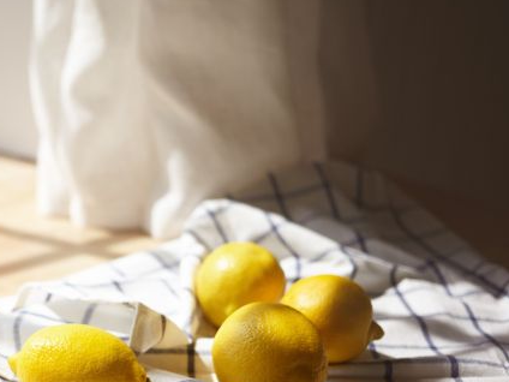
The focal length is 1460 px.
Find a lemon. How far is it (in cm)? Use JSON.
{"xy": [77, 371], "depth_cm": 92.2}
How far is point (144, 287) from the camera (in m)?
1.19
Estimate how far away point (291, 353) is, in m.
0.95
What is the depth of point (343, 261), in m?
1.23
